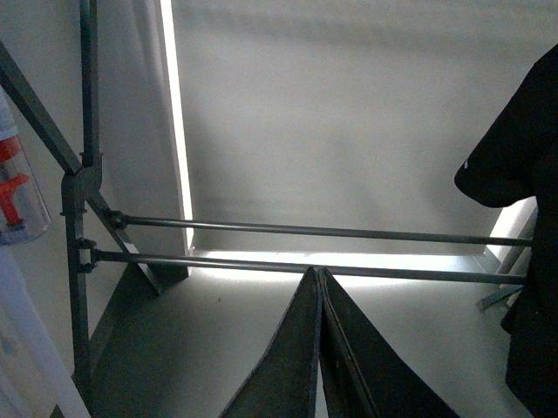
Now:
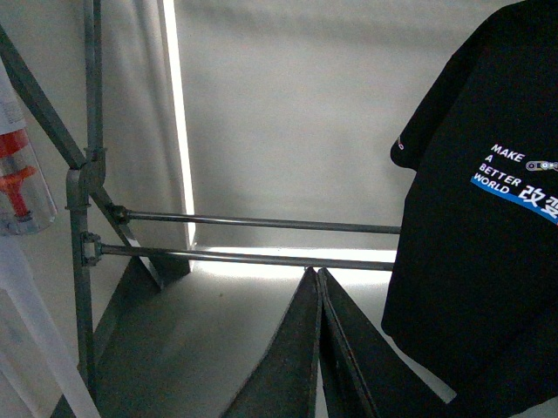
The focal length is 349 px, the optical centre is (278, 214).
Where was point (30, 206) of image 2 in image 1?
[22, 215]
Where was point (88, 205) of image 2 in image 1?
[84, 210]
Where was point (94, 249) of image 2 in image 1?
[90, 256]
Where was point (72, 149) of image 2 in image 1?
[68, 154]
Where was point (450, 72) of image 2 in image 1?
moved
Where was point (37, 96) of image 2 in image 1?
[30, 100]
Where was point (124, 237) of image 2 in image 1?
[121, 243]
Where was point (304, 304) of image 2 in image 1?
on the gripper
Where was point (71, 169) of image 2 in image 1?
[67, 174]
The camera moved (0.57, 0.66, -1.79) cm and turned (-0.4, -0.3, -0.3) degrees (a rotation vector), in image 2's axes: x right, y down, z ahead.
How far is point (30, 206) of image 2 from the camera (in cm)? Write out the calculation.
Same point in image 1: (22, 215)
Lens distortion: small
Without the rotation = (22, 215) rotated by (0.4, 0.3, 0.3) degrees = (25, 211)
Parallax in x = 25 - 30 = -5 px, too small to triangulate
Estimated depth ~ 52.5 cm
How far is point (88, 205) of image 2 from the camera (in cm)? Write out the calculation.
Same point in image 1: (84, 210)
Lens distortion: small
Without the rotation = (84, 210) rotated by (0.4, 0.3, 0.3) degrees = (86, 207)
Parallax in x = 86 - 88 = -2 px, too small to triangulate
Estimated depth ~ 97.7 cm
